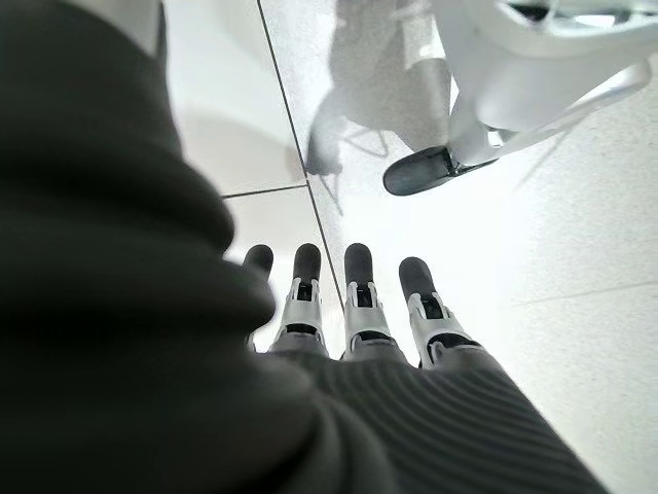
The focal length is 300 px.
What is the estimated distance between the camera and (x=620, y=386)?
19.54 inches

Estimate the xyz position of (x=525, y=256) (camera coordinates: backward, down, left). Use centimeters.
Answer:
(-51.5, 1.3, -37.8)

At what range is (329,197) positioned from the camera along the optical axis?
1.893 feet

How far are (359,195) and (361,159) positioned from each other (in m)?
0.065

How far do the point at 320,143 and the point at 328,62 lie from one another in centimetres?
13.8

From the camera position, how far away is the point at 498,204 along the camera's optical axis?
0.514m

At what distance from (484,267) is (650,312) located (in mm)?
253

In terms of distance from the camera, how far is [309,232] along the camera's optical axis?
46.7 centimetres

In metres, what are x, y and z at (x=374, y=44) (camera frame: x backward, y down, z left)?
(-0.517, -0.348, -0.121)

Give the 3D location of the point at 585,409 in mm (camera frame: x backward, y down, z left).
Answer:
(-522, 281, -496)

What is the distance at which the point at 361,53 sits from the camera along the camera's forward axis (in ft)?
1.719

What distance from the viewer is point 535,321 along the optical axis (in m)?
0.528

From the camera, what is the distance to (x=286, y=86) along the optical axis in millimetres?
563

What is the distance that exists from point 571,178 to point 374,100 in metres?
0.340

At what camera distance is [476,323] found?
557 millimetres

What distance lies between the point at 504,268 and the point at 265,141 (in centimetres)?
45.3

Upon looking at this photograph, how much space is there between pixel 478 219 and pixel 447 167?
0.121 meters

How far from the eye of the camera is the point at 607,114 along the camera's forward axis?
0.449m
